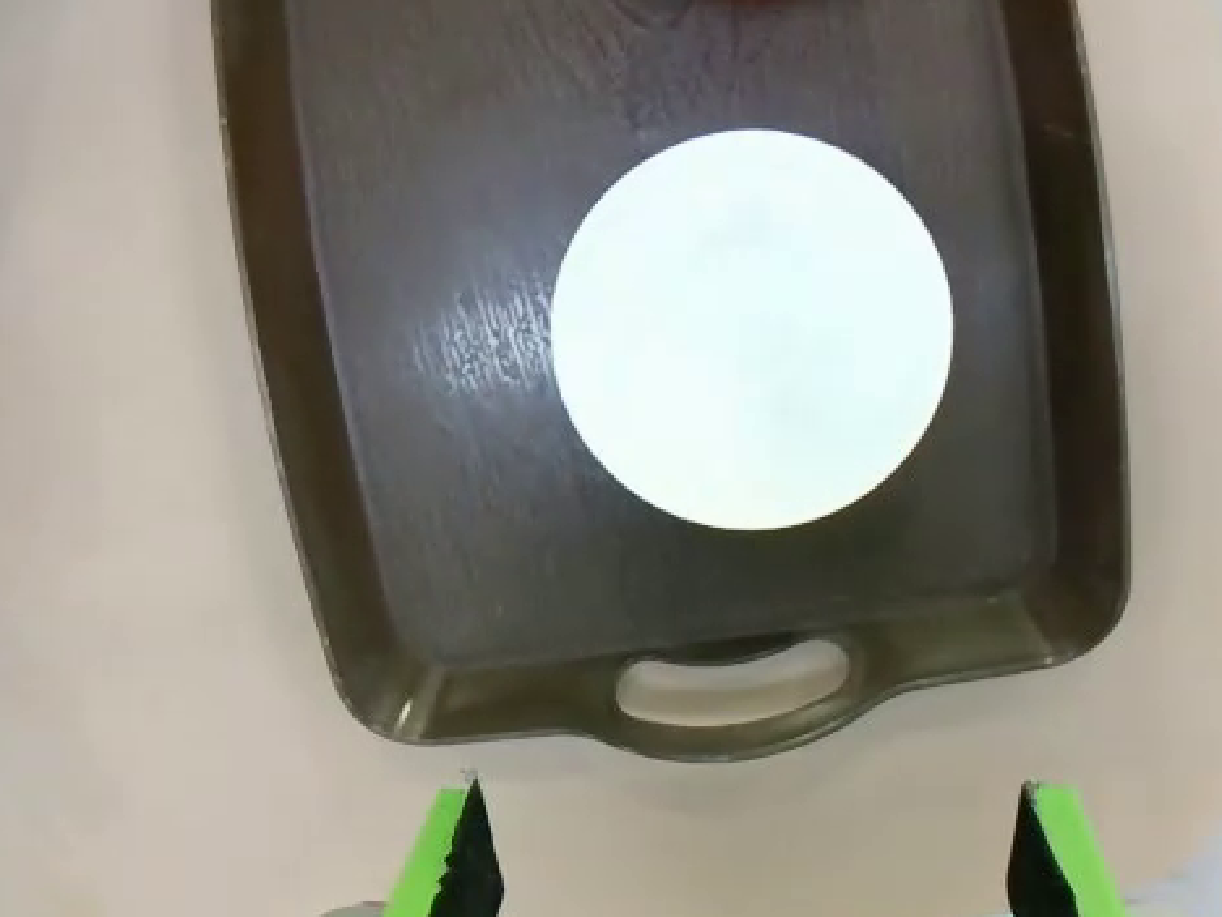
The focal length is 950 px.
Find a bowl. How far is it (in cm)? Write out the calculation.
Position in the image: (750, 330)
Endpoints: (552, 329), (951, 329)
Span in the image = 951 - 552 = 399 px
True span ≈ 11.2 cm
Depth = focal length * true span / span in the image = 950 * 11.2 / 399 = 26.7 cm
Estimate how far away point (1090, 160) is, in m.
0.28
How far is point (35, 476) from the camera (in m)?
0.33
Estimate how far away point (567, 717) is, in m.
0.33
